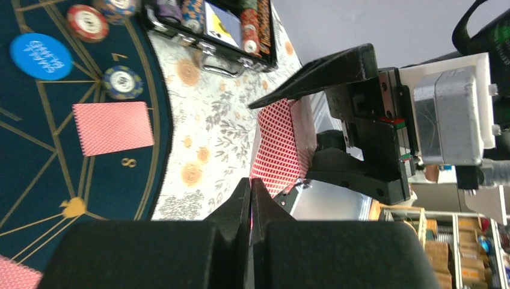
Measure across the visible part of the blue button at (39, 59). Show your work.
True size ~ 5.0 cm
Edge pixels: (31, 76), (51, 36)
Apparent size = sqrt((51 - 31)**2 + (76 - 36)**2) = 45 px
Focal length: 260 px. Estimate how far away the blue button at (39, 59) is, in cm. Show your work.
Depth = focal length * true size / apparent size = 260 * 5.0 / 45 = 28.9 cm
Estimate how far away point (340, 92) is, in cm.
22.9
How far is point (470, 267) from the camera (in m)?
3.19
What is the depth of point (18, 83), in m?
0.26
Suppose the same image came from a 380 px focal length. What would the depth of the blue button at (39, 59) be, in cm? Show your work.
Depth = focal length * true size / apparent size = 380 * 5.0 / 45 = 42.2 cm
